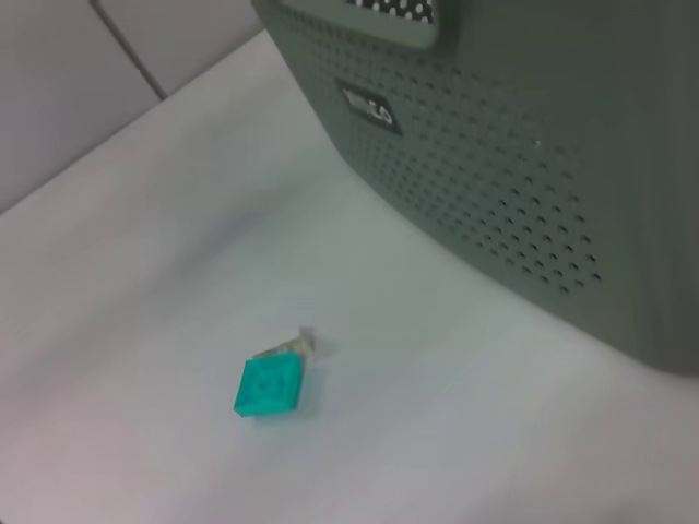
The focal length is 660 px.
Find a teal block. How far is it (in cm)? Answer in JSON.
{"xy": [270, 382], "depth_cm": 35.1}
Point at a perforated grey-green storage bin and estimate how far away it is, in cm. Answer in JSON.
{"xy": [528, 130], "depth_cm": 21.1}
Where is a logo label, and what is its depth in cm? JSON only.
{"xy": [365, 103], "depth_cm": 31.1}
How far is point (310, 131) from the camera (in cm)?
53.0
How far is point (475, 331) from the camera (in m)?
0.331
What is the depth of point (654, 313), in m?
0.235
